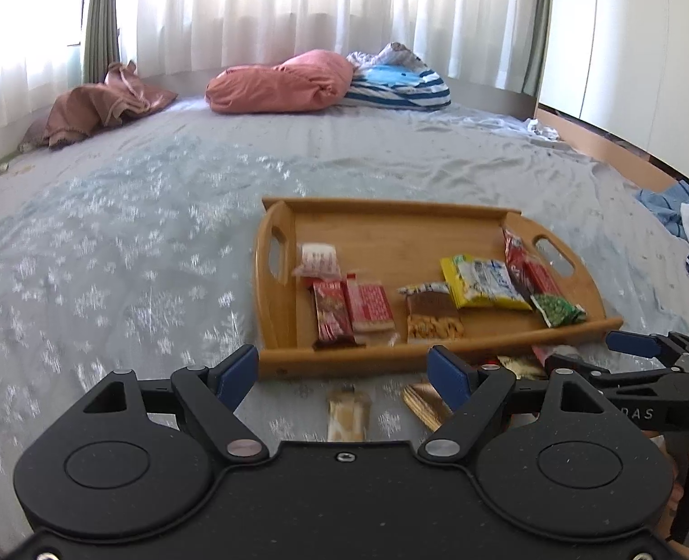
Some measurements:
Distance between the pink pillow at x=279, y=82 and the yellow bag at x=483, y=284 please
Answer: 38.3 in
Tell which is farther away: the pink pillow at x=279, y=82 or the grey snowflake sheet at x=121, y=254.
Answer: the pink pillow
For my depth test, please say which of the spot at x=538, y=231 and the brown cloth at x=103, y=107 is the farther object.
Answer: the brown cloth at x=103, y=107
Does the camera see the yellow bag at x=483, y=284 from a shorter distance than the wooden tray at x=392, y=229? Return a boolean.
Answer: true
